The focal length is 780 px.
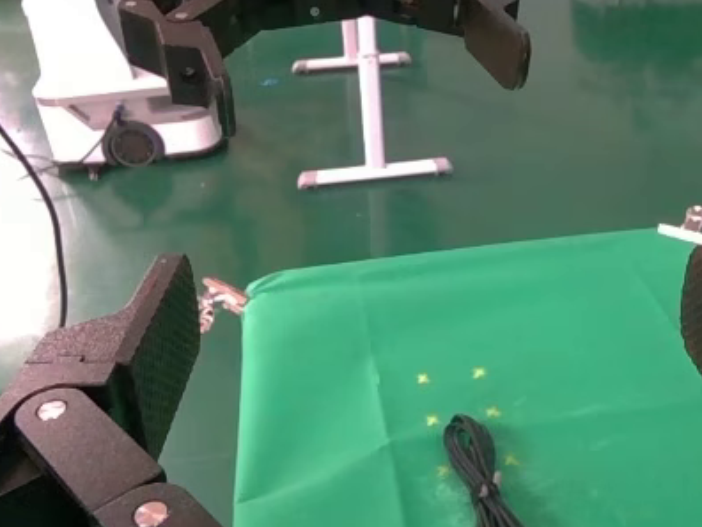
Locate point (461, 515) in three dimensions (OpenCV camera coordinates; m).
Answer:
(0.095, 0.214, 0.663)

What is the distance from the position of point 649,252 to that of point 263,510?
1.879 feet

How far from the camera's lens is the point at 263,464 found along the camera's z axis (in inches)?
28.38

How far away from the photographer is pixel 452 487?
689 mm

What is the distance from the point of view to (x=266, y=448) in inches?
28.99

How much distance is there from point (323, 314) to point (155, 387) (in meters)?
0.765

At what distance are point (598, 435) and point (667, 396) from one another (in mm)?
93

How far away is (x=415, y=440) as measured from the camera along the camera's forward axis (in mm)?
733

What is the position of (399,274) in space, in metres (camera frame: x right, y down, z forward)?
(0.061, 0.012, 0.943)

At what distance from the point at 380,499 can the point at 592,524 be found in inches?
7.13

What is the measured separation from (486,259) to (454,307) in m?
0.101

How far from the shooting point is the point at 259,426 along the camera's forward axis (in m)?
0.759

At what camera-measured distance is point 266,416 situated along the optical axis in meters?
0.770

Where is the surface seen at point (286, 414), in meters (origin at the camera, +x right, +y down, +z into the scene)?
(-0.062, 0.147, 0.771)

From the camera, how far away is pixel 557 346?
2.703 feet

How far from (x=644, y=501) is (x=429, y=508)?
0.185m

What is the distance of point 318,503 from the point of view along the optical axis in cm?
68.3

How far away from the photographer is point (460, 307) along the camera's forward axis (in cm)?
88.8

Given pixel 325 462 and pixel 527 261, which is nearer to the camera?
pixel 325 462
